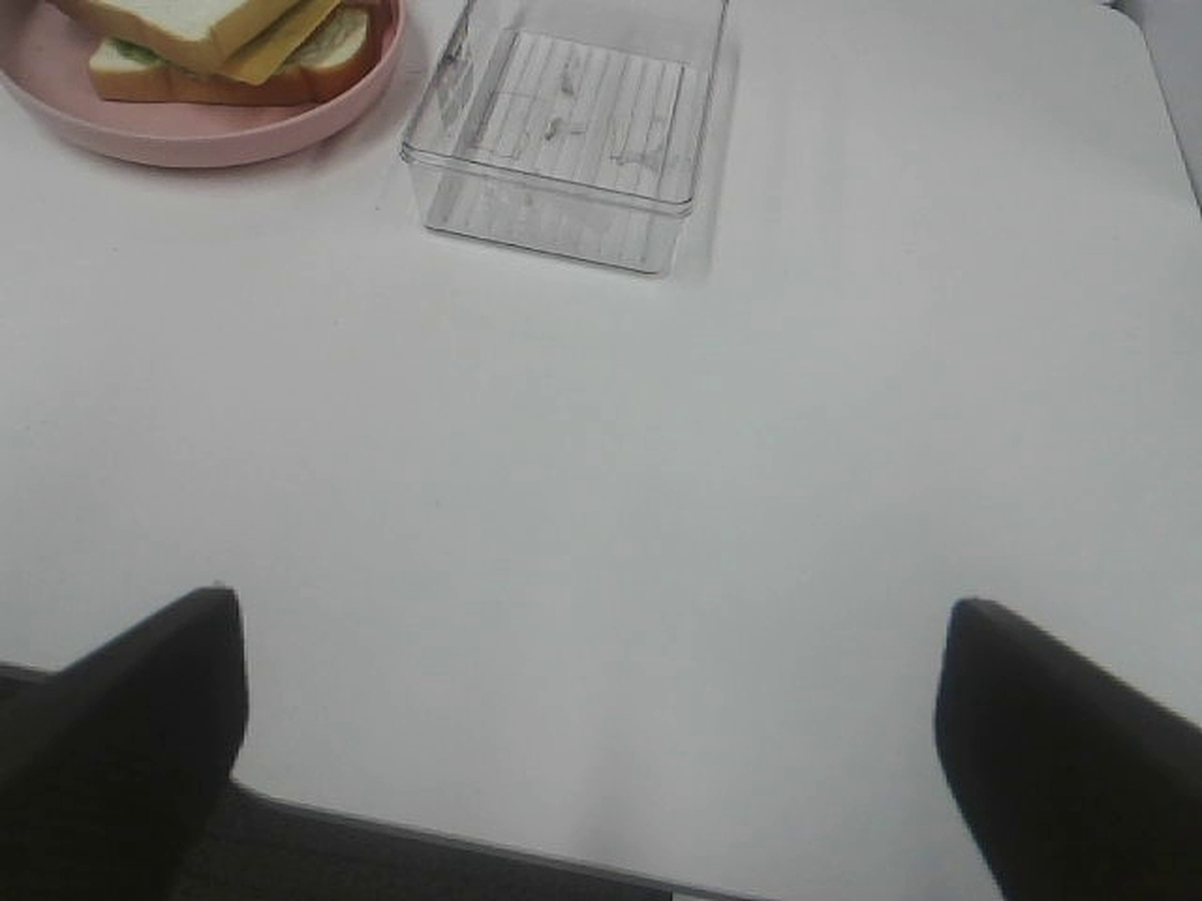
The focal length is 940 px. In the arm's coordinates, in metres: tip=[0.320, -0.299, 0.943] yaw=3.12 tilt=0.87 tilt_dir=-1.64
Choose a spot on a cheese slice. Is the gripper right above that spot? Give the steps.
Cheese slice: pixel (265, 55)
Where the gripper would land: (551, 828)
Offset right in the picture ≈ -0.145 m
Offset up in the picture ≈ 0.349 m
Picture right, in the arm's axes = (cos(yaw), sin(yaw)) = (cos(3.12), sin(3.12)) = (-1.000, 0.022)
Picture up, in the arm's axes = (-sin(yaw), cos(yaw)) = (-0.022, -1.000)
Move = offset right · picture right + offset up · picture up = -0.145 · (-1.000, 0.022) + 0.349 · (-0.022, -1.000) = (0.137, -0.352) m
Goal = tip + move = (0.320, -0.299) + (0.137, -0.352) = (0.457, -0.651) m
Length of the move = √(0.137² + (-0.352)²) = 0.378 m
Lined up (within 0.02 m)? 0.378 ≥ 0.02, so no
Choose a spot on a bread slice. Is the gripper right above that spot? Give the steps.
Bread slice: pixel (335, 57)
Where the gripper would land: (551, 828)
Offset right in the picture ≈ -0.114 m
Offset up in the picture ≈ 0.360 m
Picture right, in the arm's axes = (cos(yaw), sin(yaw)) = (cos(3.12), sin(3.12)) = (-1.000, 0.022)
Picture up, in the arm's axes = (-sin(yaw), cos(yaw)) = (-0.022, -1.000)
Move = offset right · picture right + offset up · picture up = -0.114 · (-1.000, 0.022) + 0.360 · (-0.022, -1.000) = (0.106, -0.363) m
Goal = tip + move = (0.320, -0.299) + (0.106, -0.363) = (0.426, -0.662) m
Length of the move = √(0.106² + (-0.363)²) = 0.378 m
Lined up (within 0.02 m)? 0.378 ≥ 0.02, so no
